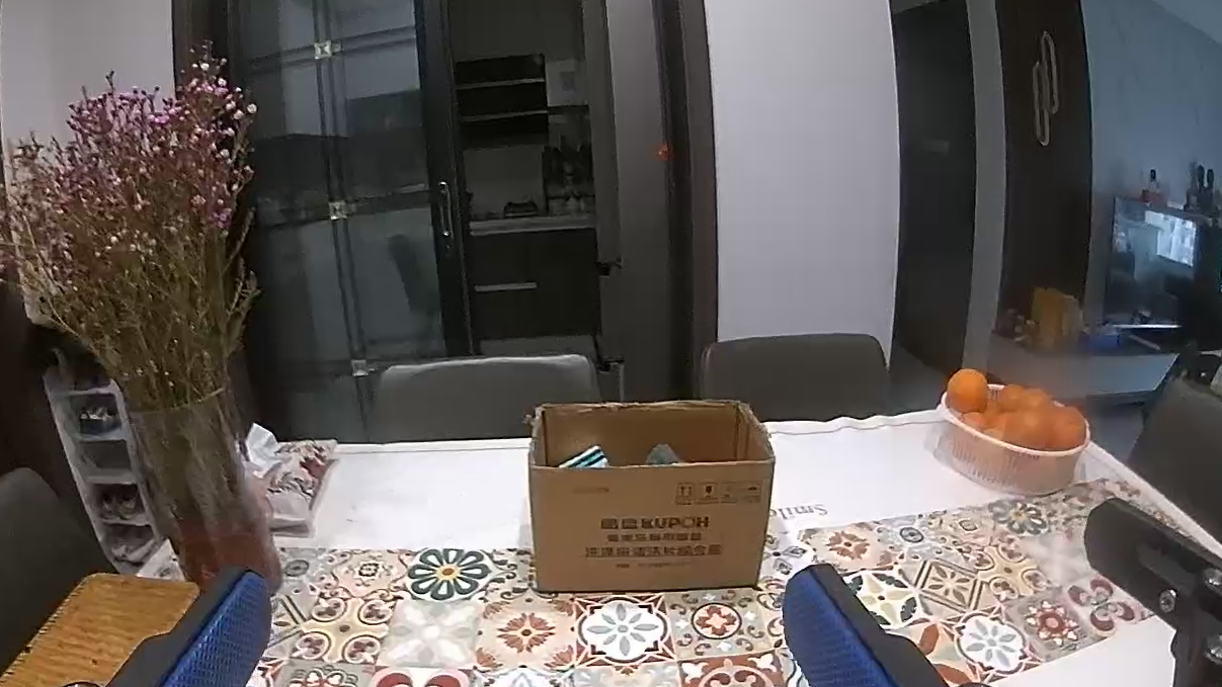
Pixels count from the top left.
1. Looking at the box at (687,524), how wide is it, in mm?
229 millimeters
2. What's the z-distance of the box at (687,524) from the camera, in mm?
570 millimeters
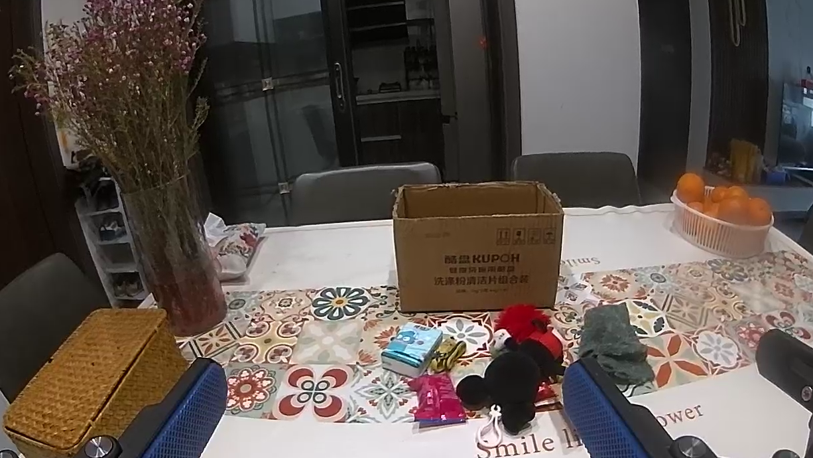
3. Looking at the cardboard box at (471,245), how wide is it, in mm?
228 millimeters
4. What's the z-distance of the cardboard box at (471,245) from the camera, in mm?
539 millimeters
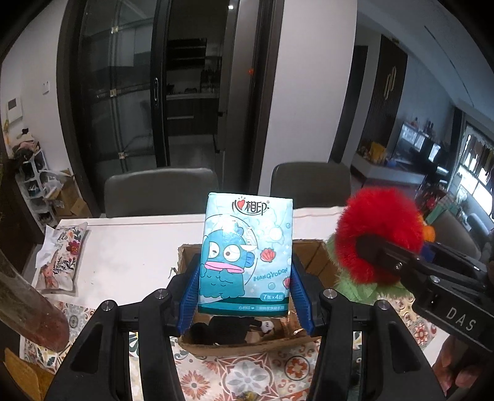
5. Looking at the tissue pack at (246,254), how wide is it, in mm?
49 millimeters
6. What's the z-distance of the box at (311,252) from the camera, in mm?
315 millimeters
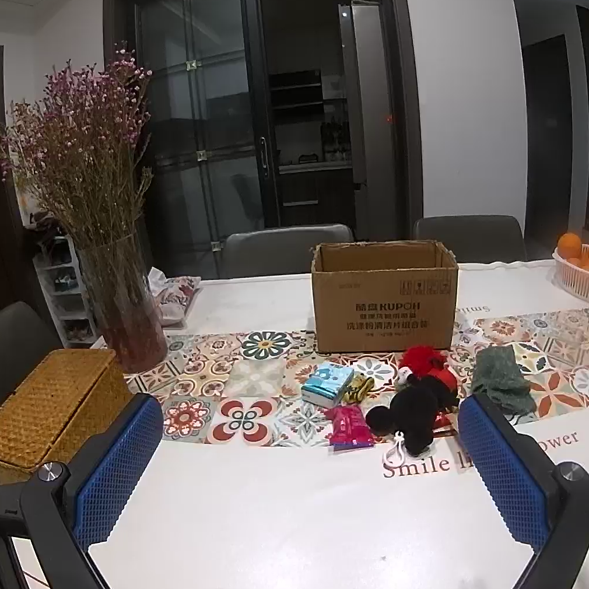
7. What's the z-distance of the cardboard box at (380,296) from the camera, in mm?
553 millimeters
